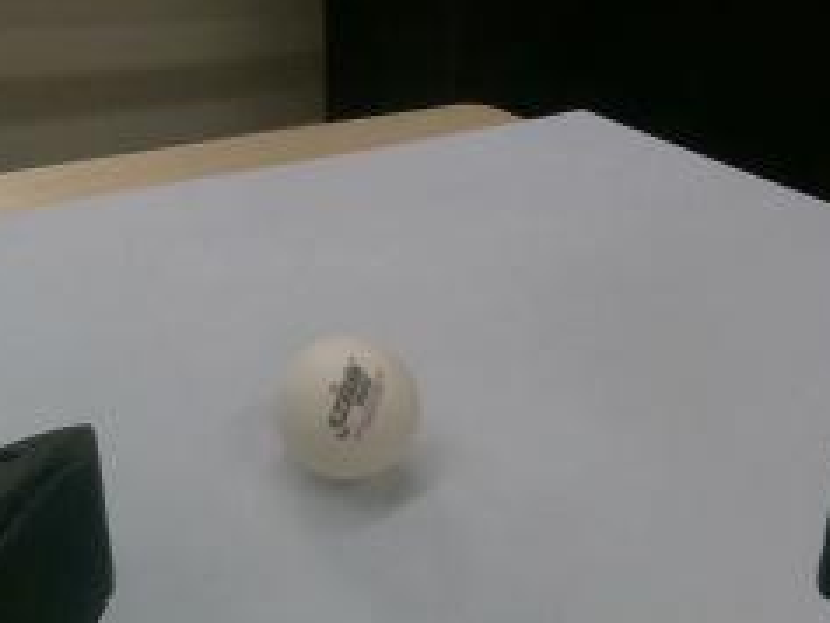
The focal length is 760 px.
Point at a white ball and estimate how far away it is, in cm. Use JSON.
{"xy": [344, 397], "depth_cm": 19.3}
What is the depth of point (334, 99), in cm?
140.6
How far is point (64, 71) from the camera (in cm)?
136.2
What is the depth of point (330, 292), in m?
0.302
